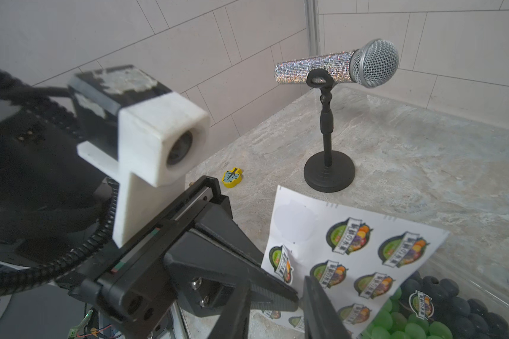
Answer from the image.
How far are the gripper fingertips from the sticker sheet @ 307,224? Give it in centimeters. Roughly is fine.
3 centimeters

